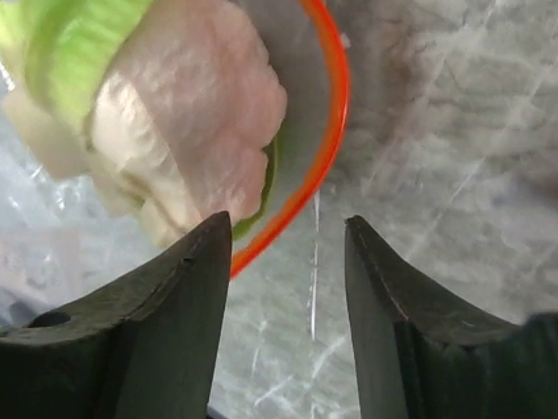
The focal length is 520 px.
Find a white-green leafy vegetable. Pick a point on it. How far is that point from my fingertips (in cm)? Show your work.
Where the fingertips would meet: pixel (284, 227), depth: about 14.9 cm
White-green leafy vegetable: pixel (149, 92), depth: about 13.1 cm
Forward = object depth - fingertip depth = 13.1 - 14.9 = -1.8 cm
Right of the fingertips: about -3.4 cm
Down from the fingertips: about -3.6 cm
Total distance = sqrt(forward^2 + right^2 + down^2) = sqrt((-1.8)^2 + (-3.4)^2 + (-3.6)^2) = 5.3 cm
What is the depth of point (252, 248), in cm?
18.4
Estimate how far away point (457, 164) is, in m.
0.178
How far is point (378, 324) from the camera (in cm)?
8.4
